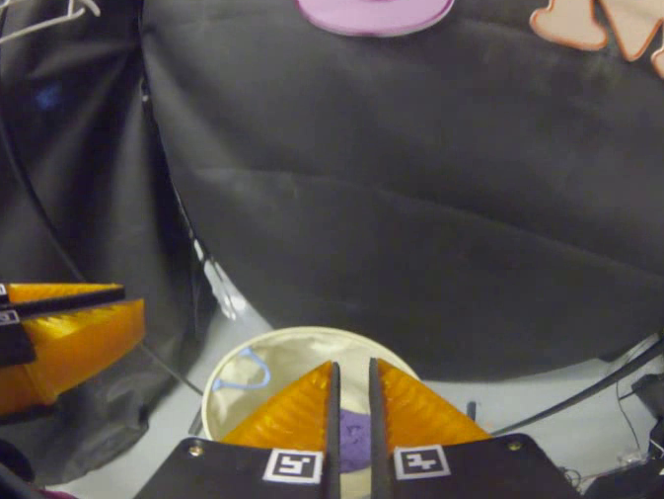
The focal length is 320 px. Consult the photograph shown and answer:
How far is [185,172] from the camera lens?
0.646 metres

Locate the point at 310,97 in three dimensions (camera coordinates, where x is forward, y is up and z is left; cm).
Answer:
(45.0, 27.4, 3.8)

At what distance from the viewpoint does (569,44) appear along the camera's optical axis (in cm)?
24.6

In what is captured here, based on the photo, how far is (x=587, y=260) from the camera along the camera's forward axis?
1.547ft

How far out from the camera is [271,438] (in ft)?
0.273

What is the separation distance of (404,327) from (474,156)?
519mm

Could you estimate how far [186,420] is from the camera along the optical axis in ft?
2.776

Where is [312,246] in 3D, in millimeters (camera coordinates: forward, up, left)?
(661, 7, 42)

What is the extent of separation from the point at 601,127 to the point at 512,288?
1.337ft

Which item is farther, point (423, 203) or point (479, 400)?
point (479, 400)

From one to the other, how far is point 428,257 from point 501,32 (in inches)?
18.81

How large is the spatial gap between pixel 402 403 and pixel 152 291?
0.838 m

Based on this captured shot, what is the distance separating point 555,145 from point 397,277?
0.432 m

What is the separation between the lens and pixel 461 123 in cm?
41.9

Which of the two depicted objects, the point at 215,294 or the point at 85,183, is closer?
the point at 85,183

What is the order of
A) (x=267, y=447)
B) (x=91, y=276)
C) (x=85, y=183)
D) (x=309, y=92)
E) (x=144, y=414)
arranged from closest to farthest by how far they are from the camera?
(x=267, y=447), (x=309, y=92), (x=85, y=183), (x=91, y=276), (x=144, y=414)

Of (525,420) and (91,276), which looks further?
(91,276)

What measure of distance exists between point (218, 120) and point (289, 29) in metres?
0.240

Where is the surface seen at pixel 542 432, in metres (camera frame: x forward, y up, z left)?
(0.677, -0.678, -0.656)

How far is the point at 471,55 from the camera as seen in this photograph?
33.8 centimetres

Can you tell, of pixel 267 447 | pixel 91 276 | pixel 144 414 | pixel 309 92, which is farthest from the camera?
pixel 144 414

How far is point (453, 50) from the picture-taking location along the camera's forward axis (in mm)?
343

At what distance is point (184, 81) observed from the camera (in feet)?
1.656
